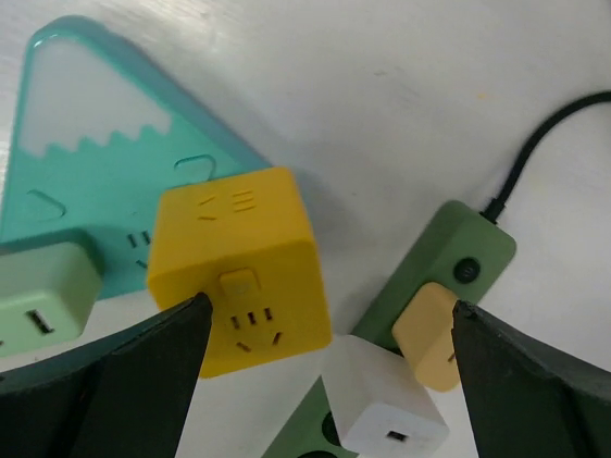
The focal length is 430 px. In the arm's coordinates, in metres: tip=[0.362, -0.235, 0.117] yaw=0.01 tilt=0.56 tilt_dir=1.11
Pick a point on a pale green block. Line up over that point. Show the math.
Pale green block: at (49, 284)
Spot straight below the gripper: (319, 286)
Offset right in the picture ≈ -0.100 m
Offset up in the picture ≈ 0.002 m
Picture right, in the arm's axes = (cos(yaw), sin(yaw)) = (cos(0.01), sin(0.01)) = (1.000, 0.010)
Picture up, in the arm's axes = (-sin(yaw), cos(yaw)) = (-0.010, 1.000)
Move = offset right * picture right + offset up * picture up = -0.100 * (1.000, 0.010) + 0.002 * (-0.010, 1.000) = (-0.100, 0.001) m
Goal = tip + move = (0.362, -0.235) + (-0.100, 0.001) = (0.262, -0.234) m
Distance to move = sqrt((-0.100)^2 + 0.001^2) = 0.100 m
Lined up to begin with (within 0.02 m)? 0.100 >= 0.02, so no
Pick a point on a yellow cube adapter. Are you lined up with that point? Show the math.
Yellow cube adapter: at (233, 240)
Spot straight below the gripper: (319, 286)
Offset right in the picture ≈ -0.031 m
Offset up in the picture ≈ 0.019 m
Picture right, in the arm's axes = (cos(yaw), sin(yaw)) = (cos(0.01), sin(0.01)) = (1.000, 0.010)
Picture up, in the arm's axes = (-sin(yaw), cos(yaw)) = (-0.010, 1.000)
Move = offset right * picture right + offset up * picture up = -0.031 * (1.000, 0.010) + 0.019 * (-0.010, 1.000) = (-0.031, 0.019) m
Goal = tip + move = (0.362, -0.235) + (-0.031, 0.019) = (0.331, -0.216) m
Distance to move = sqrt((-0.031)^2 + 0.019^2) = 0.036 m
Lined up (within 0.02 m)? 0.036 >= 0.02, so no
